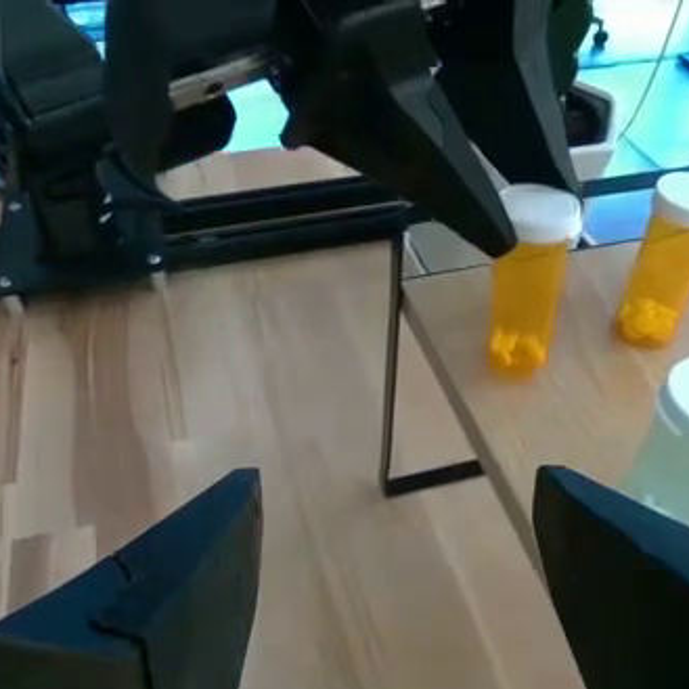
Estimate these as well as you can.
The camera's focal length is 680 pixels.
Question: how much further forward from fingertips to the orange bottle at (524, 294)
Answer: Approx. 12.3 centimetres.

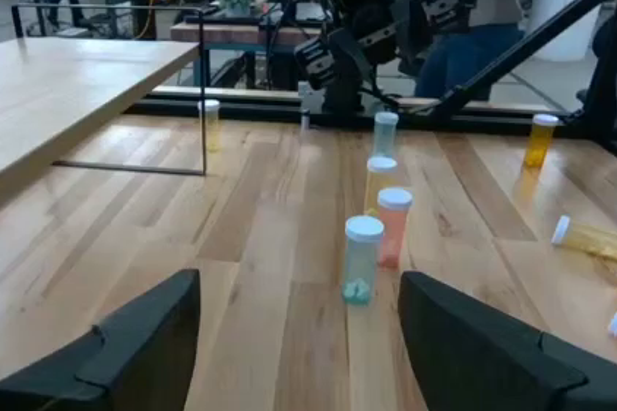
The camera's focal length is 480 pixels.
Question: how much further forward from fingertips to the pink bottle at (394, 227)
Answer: Approx. 25.6 centimetres.

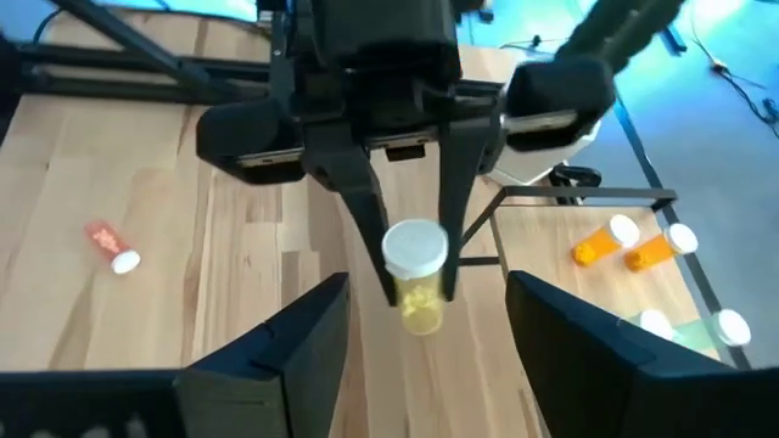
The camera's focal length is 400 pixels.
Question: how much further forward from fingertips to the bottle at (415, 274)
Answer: Approx. 4.6 centimetres.

